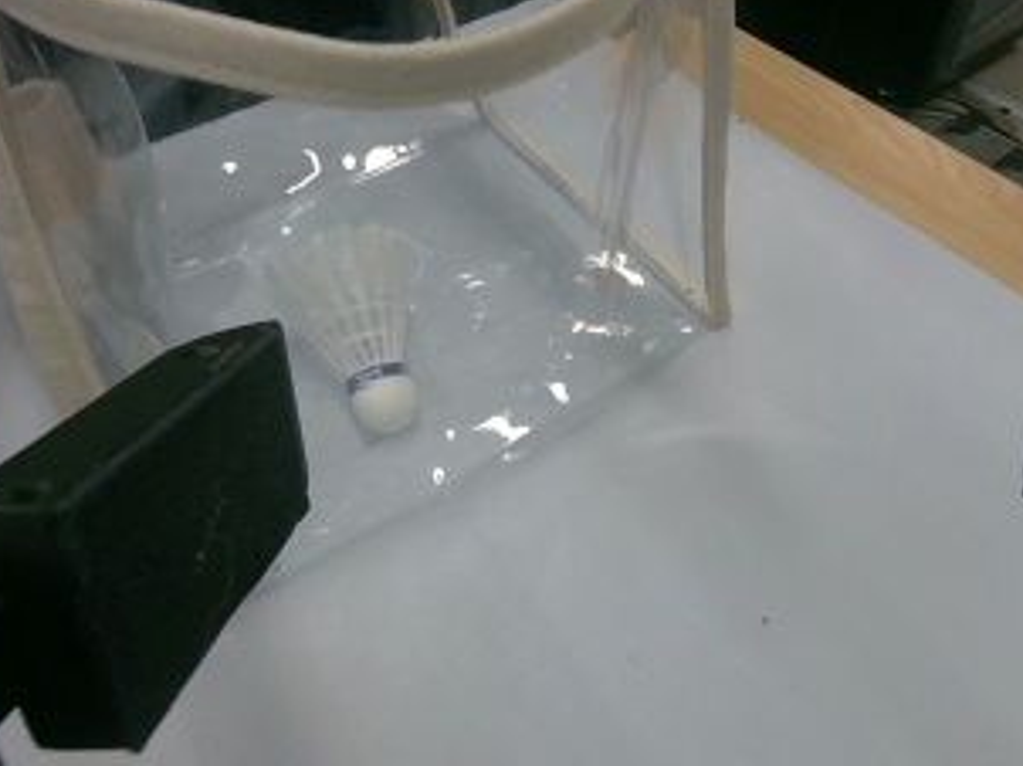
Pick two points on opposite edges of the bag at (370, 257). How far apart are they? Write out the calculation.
True size ≈ 23.5 cm
Edges: (1, 257), (723, 257)
Size in the image = 723 - 1 = 722 px
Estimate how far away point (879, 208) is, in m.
0.386
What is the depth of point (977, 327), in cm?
33.6
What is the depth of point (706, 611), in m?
0.259
